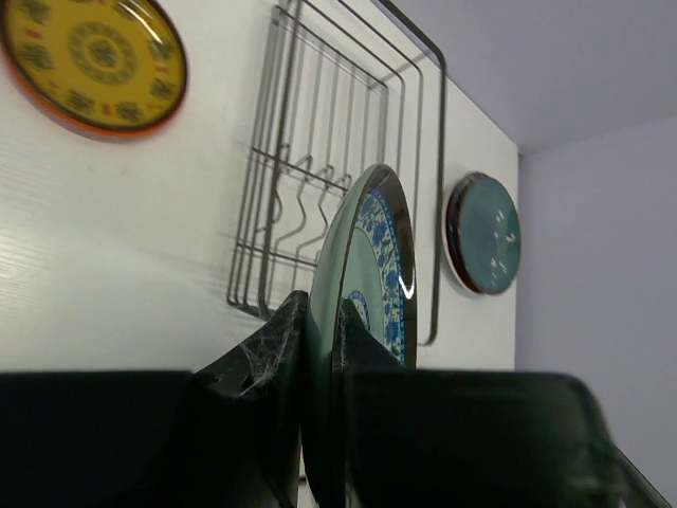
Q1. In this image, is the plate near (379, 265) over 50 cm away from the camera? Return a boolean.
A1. False

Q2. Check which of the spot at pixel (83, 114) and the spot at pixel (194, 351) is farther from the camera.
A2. The spot at pixel (194, 351), by depth.

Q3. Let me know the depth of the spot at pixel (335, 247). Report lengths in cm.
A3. I'd say 12.3 cm.

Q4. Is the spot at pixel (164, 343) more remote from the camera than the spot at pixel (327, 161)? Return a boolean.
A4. False

